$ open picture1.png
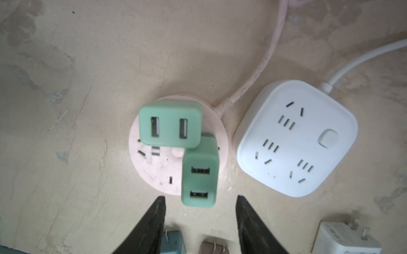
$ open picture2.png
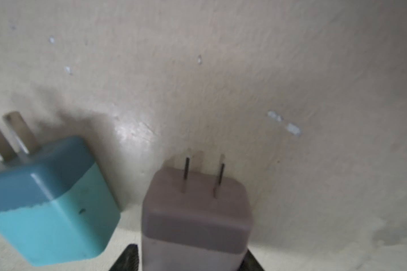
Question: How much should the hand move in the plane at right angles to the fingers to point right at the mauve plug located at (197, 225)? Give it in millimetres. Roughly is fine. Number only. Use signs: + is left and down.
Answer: -5, -35

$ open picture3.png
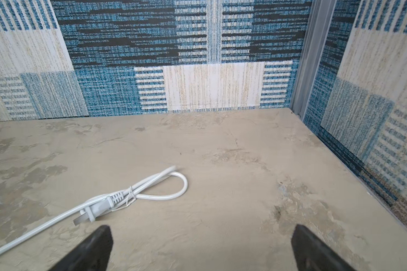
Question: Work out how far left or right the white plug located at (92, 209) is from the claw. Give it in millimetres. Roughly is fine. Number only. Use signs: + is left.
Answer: 136

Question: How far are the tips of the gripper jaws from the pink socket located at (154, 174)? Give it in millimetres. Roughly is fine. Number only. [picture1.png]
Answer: 74

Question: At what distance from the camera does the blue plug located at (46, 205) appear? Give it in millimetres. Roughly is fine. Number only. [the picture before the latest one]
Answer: 70

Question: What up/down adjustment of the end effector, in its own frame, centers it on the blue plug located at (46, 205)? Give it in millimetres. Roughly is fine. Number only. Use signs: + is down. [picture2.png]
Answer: -39

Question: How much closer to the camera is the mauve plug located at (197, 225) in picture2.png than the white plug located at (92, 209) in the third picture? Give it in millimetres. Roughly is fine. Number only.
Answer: 164

